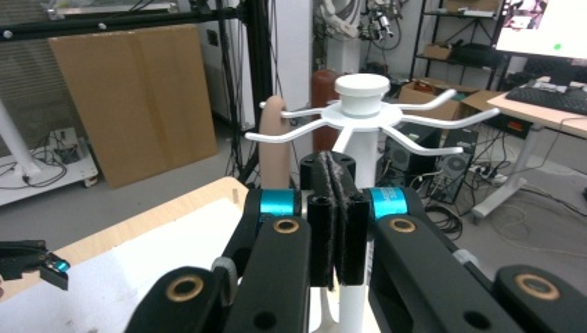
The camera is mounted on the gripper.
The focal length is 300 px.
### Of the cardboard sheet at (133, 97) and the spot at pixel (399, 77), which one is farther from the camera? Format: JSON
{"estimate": "spot at pixel (399, 77)"}

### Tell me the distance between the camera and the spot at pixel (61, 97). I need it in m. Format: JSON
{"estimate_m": 2.17}

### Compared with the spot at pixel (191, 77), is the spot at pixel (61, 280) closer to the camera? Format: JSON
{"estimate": true}

